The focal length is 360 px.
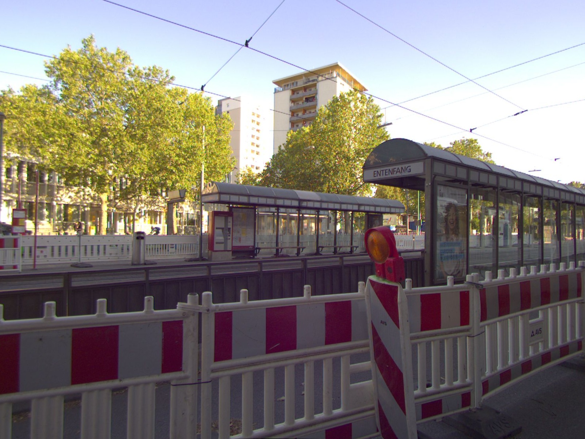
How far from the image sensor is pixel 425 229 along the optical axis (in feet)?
22.3

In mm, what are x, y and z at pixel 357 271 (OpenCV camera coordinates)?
(999, 783, 5619)

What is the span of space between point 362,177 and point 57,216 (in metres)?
39.5

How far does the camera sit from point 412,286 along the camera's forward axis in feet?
21.3

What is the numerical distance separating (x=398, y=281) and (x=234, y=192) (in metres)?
8.88

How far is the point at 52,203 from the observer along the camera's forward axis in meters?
36.4

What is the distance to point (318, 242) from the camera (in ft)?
61.2

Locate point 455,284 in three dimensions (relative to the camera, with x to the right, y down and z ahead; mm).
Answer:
(3281, 1261, 7425)

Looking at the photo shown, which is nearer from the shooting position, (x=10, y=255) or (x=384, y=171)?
(x=384, y=171)

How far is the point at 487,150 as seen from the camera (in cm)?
6919

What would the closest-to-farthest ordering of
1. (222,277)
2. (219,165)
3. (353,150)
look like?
(222,277) → (219,165) → (353,150)

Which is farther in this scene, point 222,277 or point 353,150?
point 353,150

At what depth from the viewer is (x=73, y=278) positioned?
939 centimetres

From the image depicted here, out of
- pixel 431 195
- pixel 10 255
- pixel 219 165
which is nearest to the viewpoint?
pixel 431 195

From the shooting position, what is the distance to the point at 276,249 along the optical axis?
689 inches

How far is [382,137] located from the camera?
24.4ft

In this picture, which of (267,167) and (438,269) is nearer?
(438,269)

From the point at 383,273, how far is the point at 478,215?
3.45 metres

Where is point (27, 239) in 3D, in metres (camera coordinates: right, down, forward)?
(-8.53, 0.61, 11.25)

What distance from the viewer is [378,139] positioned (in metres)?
7.61

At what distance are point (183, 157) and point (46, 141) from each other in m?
11.3

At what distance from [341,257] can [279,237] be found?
3140mm

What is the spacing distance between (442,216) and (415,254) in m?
1.05
